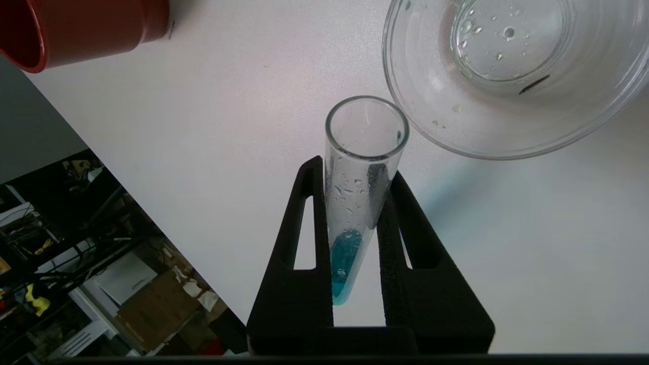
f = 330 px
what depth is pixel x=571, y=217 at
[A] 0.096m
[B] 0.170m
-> B
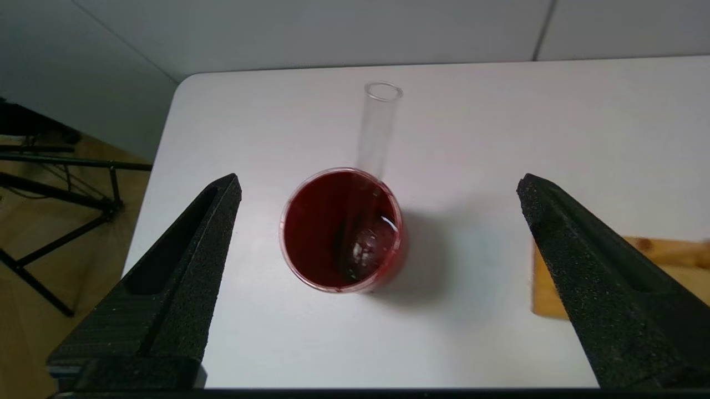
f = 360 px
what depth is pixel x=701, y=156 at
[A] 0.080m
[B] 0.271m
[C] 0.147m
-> B
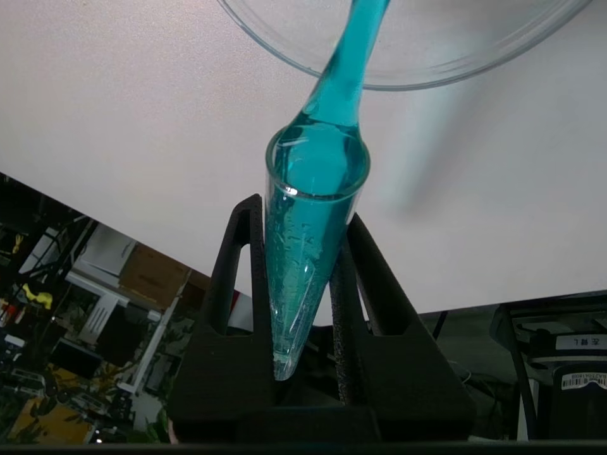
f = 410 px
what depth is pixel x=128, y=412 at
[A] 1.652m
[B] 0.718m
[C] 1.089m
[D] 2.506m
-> D
